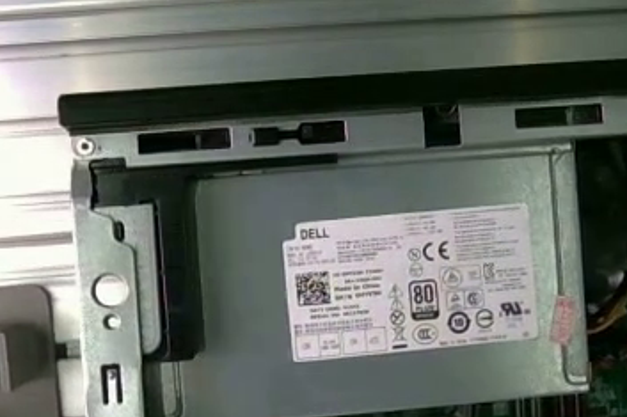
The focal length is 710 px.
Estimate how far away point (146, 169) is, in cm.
20.5
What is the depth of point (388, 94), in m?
0.207
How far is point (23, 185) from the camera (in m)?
0.368
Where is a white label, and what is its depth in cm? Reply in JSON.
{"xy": [370, 286], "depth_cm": 21.8}
